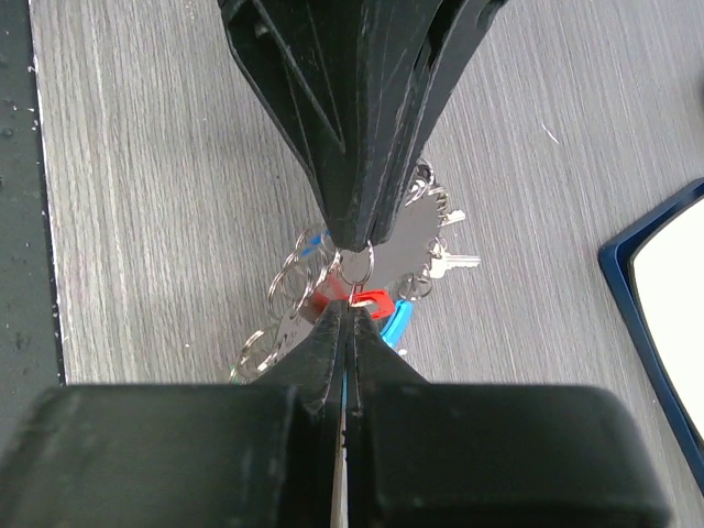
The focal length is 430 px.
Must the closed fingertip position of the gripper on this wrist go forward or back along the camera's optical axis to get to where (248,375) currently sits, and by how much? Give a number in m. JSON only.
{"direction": "forward", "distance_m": 0.093}

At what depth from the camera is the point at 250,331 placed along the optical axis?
0.817 ft

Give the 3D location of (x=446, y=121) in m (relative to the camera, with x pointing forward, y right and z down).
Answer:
(0.330, 0.071, -0.109)

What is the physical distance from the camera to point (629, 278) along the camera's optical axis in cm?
35.7

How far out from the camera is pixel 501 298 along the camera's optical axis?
0.326 m

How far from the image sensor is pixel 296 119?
5.35 inches

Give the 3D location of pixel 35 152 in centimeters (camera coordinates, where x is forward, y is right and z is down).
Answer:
(21.9, -16.4, -5.7)

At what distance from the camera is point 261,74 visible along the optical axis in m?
0.130

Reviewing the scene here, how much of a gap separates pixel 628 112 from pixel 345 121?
0.428 m

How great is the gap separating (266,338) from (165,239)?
7.9cm

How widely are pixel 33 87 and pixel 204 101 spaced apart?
3.35 inches

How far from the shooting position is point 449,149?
32.7cm

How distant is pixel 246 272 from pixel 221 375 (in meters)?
0.060

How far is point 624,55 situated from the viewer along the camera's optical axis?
43.7 centimetres

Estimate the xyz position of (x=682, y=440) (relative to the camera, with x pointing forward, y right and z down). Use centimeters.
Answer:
(38.0, 29.3, 15.8)

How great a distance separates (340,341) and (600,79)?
1.443ft

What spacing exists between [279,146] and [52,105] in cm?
12.3

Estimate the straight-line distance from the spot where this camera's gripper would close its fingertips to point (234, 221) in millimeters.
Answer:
132

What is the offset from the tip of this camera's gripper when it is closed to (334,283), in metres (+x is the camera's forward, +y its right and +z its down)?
(0.048, -0.006, -0.009)

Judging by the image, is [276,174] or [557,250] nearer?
[276,174]

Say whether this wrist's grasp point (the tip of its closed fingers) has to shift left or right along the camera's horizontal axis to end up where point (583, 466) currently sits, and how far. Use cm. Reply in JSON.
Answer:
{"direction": "right", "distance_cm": 1.9}

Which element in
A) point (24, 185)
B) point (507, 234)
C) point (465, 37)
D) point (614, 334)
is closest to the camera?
point (465, 37)

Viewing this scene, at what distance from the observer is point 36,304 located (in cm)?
21.0

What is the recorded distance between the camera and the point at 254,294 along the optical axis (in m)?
0.253

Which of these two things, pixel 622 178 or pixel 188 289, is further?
pixel 622 178

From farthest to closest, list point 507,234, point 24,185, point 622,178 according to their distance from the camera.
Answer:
point 622,178, point 507,234, point 24,185

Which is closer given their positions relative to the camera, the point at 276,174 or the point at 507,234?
the point at 276,174
